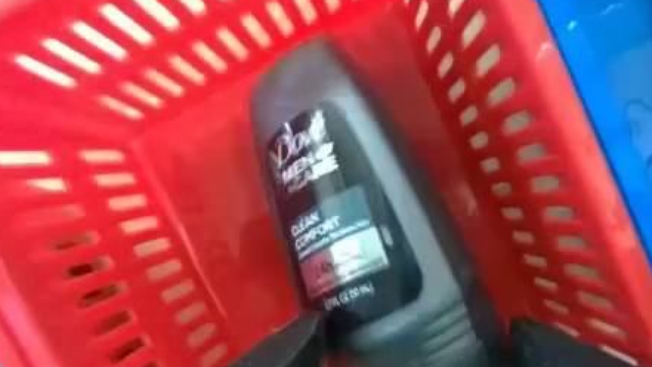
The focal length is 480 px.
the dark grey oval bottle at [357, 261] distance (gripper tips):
0.9 in
